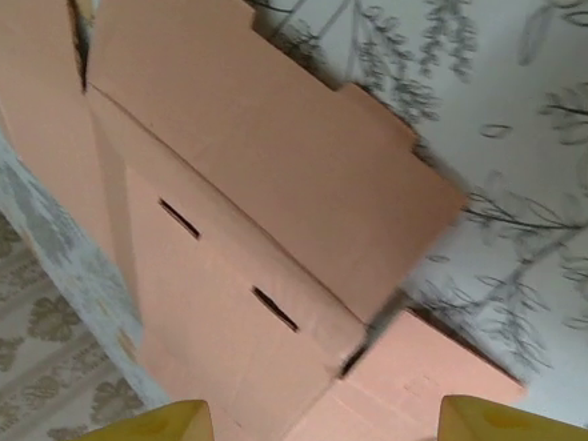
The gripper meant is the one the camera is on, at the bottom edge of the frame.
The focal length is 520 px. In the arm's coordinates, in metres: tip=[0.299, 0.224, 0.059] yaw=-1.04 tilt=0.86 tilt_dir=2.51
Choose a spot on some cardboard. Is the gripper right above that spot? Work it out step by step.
Cardboard: pixel (272, 205)
Where the gripper would land: (473, 286)
Error right in the image ≈ -0.051 m
Error up in the image ≈ 0.001 m
Image right, in the arm's axes = (cos(yaw), sin(yaw)) = (cos(-1.04), sin(-1.04)) = (0.506, -0.862)
Image up, in the arm's axes = (-sin(yaw), cos(yaw)) = (0.862, 0.506)
Move = error right × image right + error up × image up = -0.051 × (0.506, -0.862) + 0.001 × (0.862, 0.506) = (-0.025, 0.044) m
New position = tip + move = (0.299, 0.224) + (-0.025, 0.044) = (0.274, 0.268) m
Distance to move = √((-0.025)² + 0.044²) = 0.051 m
Lined up (within 0.02 m)? 0.051 ≥ 0.02, so no
